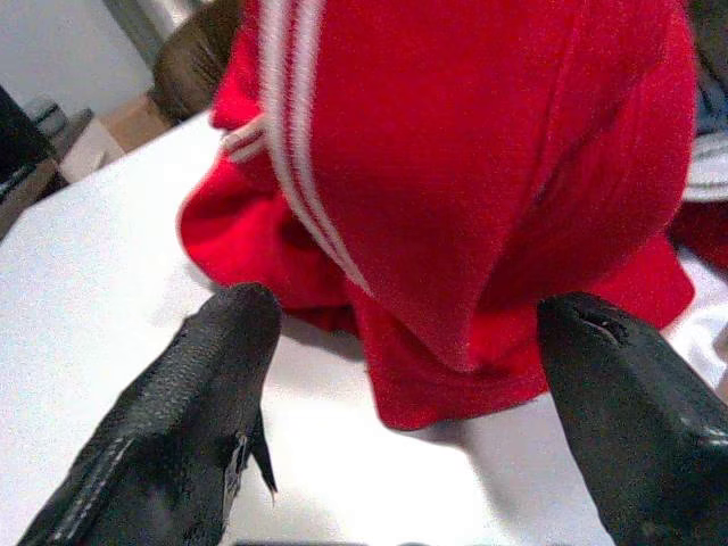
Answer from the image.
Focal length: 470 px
depth check: pixel [578, 191] vs pixel [312, 389], which is farther
Tell me briefly. Answer: pixel [312, 389]
Depth check: is pixel [677, 246] in front of the red garment located at [454, 171] from the camera's point of view? Return a boolean. Answer: False
Range to pixel [553, 118]? Tell me briefly. Answer: It's 7.2 cm away.
